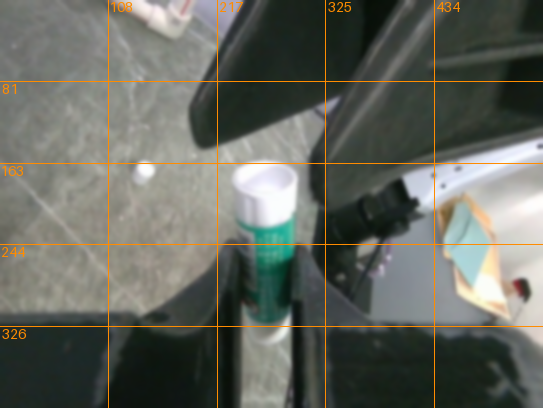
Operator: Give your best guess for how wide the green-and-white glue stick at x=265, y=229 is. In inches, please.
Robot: 0.7
